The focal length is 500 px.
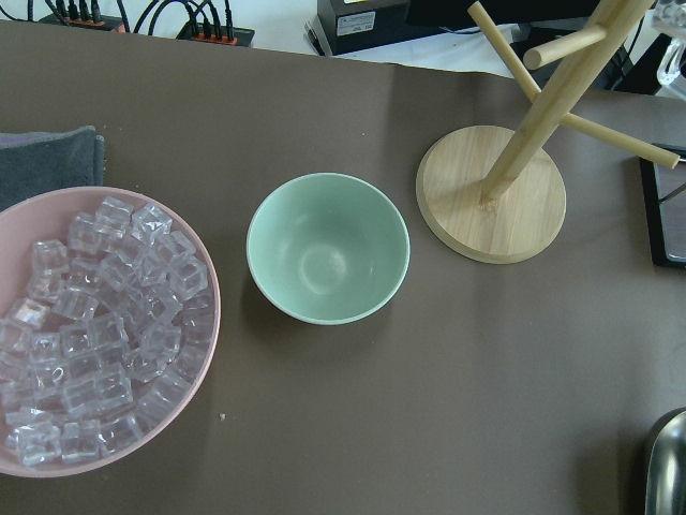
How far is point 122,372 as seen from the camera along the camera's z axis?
368mm

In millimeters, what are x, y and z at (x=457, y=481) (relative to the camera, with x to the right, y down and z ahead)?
(92, 183, 404)

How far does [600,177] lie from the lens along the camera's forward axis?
0.519 meters

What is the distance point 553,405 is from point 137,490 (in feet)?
1.149

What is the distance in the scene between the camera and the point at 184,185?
48.3cm

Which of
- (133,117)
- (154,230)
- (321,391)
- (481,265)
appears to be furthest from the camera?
(133,117)

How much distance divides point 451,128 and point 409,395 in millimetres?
281

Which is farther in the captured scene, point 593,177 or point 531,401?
point 593,177

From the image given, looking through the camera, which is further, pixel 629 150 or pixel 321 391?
pixel 321 391

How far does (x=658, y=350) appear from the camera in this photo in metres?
0.456

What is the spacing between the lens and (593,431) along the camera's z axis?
0.425 m

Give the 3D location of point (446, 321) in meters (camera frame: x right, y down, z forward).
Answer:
(0.093, 0.059, 0.451)

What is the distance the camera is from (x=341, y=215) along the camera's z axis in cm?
44.9

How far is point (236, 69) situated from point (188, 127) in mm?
87

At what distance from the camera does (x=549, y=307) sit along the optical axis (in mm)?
463

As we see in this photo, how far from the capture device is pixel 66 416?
35.1cm

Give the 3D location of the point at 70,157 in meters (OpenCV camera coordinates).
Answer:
(-0.261, -0.094, 0.471)

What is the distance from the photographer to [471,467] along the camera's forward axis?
1.340ft

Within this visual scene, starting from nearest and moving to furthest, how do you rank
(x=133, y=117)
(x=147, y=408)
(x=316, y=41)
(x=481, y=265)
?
(x=147, y=408) → (x=481, y=265) → (x=133, y=117) → (x=316, y=41)

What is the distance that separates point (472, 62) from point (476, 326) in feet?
1.366

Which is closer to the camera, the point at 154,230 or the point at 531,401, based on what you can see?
the point at 154,230

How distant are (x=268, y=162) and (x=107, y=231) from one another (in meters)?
0.175

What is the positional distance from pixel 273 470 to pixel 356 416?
0.257 feet
